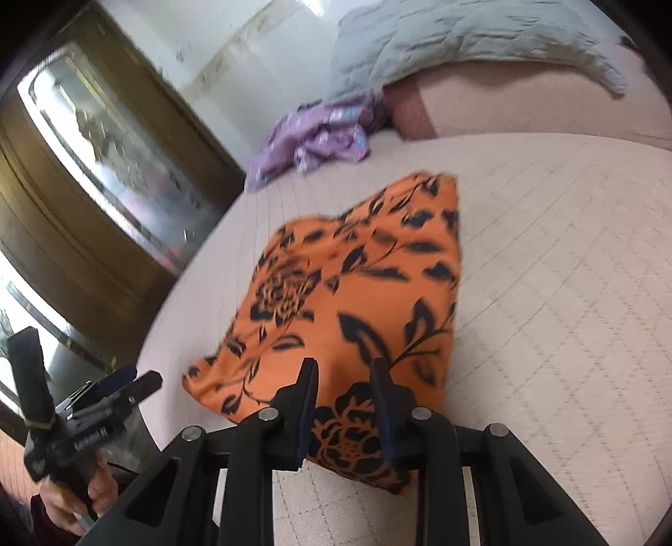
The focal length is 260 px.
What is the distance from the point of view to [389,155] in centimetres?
44.5

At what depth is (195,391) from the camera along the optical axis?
209mm

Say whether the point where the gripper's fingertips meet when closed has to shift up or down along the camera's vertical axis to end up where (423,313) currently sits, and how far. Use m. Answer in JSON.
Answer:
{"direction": "up", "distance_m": 0.025}

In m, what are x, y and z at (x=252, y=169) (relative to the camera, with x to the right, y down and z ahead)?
(-0.276, -0.393, 0.699)

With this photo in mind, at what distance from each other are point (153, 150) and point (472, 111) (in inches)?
43.54

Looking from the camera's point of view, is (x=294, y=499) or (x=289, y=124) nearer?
(x=294, y=499)

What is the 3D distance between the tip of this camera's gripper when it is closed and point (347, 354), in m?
0.032

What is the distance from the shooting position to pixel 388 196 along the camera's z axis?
0.249 meters

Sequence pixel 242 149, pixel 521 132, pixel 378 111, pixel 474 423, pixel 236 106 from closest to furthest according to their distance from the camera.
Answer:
pixel 474 423
pixel 521 132
pixel 378 111
pixel 236 106
pixel 242 149

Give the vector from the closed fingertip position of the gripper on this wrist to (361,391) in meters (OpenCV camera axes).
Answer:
(0.011, 0.021, 0.018)

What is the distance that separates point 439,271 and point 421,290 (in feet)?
0.081

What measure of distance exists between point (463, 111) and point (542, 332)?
1.472ft

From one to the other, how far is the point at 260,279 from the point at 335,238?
9.0 cm

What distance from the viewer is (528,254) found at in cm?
19.5

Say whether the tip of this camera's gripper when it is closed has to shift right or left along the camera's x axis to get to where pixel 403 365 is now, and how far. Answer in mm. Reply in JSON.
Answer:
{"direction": "right", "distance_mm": 36}

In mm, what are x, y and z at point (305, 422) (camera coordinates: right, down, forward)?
(-12, 43, 80)

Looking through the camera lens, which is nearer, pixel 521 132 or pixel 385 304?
pixel 385 304

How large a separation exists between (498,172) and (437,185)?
5.61 inches

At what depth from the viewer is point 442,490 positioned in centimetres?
4.3

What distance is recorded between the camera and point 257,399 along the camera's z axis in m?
0.174

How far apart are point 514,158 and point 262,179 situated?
60.4 centimetres

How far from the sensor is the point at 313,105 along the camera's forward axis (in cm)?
72.8

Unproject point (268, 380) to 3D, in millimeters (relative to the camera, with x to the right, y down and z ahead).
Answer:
(-54, 62, 178)

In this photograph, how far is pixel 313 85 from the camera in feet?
2.253

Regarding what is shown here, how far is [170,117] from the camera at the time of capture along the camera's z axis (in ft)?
2.373

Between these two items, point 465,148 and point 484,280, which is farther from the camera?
point 465,148

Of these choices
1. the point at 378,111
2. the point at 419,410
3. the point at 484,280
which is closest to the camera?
the point at 419,410
